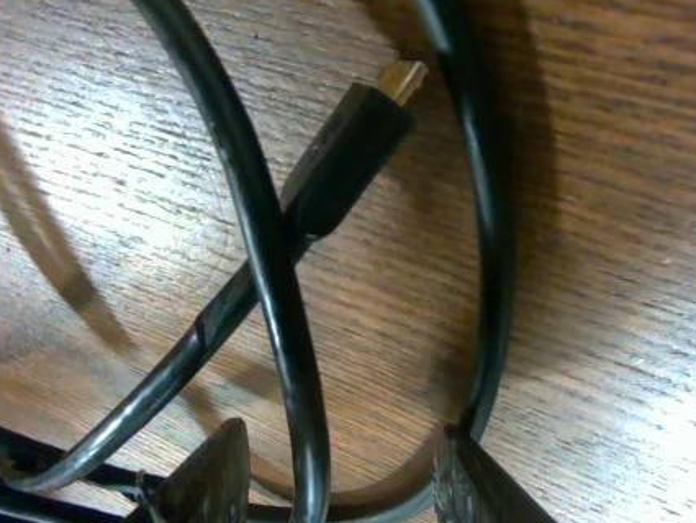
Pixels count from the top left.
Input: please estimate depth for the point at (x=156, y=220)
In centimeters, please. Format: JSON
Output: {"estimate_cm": 11.1}
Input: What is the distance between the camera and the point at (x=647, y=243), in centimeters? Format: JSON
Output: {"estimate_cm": 7.5}
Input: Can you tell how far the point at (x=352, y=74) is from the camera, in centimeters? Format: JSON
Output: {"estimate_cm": 8.1}
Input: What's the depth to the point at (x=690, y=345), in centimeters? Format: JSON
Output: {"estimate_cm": 7.9}
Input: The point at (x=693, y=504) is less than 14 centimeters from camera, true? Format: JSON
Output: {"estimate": true}
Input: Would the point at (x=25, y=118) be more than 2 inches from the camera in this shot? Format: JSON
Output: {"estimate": true}
